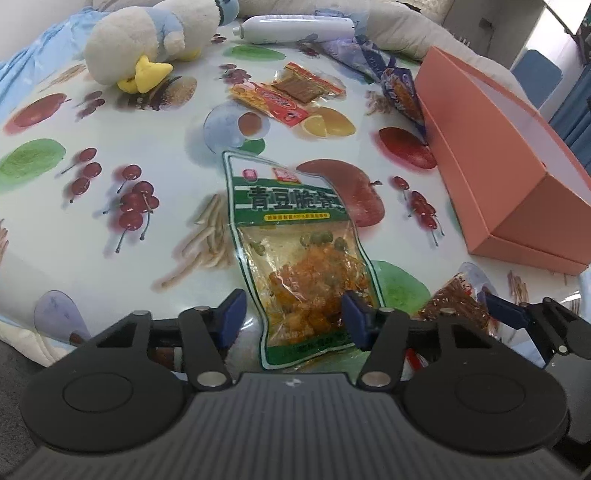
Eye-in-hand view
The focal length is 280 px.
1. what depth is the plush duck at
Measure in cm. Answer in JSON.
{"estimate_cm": 22.0}
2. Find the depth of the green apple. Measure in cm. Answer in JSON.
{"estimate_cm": null}
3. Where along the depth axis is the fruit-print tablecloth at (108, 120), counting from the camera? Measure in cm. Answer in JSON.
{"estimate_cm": 23.5}
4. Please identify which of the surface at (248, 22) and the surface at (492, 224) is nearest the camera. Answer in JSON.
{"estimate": "surface at (492, 224)"}
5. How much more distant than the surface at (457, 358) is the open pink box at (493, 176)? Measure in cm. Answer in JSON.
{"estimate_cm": 15.8}
